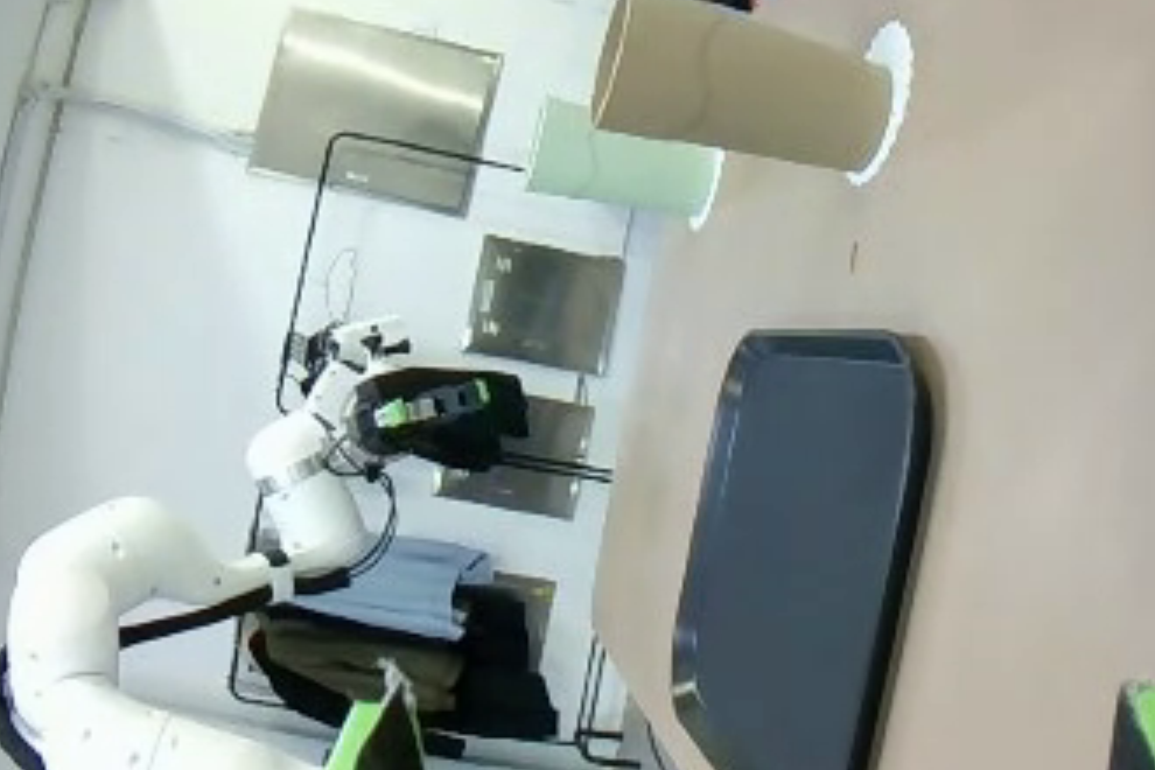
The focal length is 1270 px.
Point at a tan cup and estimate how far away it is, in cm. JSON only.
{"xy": [691, 71], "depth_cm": 65.1}
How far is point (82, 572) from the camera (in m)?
1.085
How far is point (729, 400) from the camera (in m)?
0.859
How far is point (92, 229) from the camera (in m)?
4.177
